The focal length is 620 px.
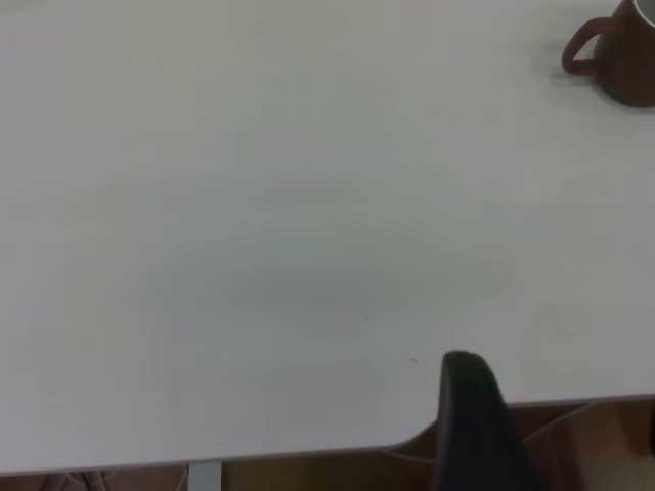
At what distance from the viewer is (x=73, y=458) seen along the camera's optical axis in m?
0.416

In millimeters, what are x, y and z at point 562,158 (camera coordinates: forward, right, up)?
(518, 187, 78)

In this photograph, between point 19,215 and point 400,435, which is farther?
point 19,215

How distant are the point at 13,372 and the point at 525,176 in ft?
1.346

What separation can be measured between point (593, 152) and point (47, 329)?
0.445m

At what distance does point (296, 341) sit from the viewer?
45.0 cm

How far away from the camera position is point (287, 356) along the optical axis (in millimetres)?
445

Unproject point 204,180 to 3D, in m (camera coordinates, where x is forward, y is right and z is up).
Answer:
(0.508, -0.105, 0.059)

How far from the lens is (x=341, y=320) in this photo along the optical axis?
17.97 inches

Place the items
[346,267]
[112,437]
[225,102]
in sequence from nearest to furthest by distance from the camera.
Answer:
[112,437] < [346,267] < [225,102]

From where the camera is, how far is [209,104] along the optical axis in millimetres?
540

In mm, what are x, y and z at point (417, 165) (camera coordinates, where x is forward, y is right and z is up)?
(514, 68, 72)

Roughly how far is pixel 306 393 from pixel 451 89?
0.958ft

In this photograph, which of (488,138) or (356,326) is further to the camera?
(488,138)

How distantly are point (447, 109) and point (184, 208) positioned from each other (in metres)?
0.236

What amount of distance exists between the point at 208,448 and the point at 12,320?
0.173 meters

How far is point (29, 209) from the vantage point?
0.496 meters

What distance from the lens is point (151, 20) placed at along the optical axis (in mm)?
581

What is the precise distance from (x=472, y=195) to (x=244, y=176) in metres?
0.185

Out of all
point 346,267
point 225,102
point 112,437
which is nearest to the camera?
point 112,437

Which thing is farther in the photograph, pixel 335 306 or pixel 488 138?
pixel 488 138

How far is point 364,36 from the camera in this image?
1.884ft

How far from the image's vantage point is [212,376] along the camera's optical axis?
1.439 feet
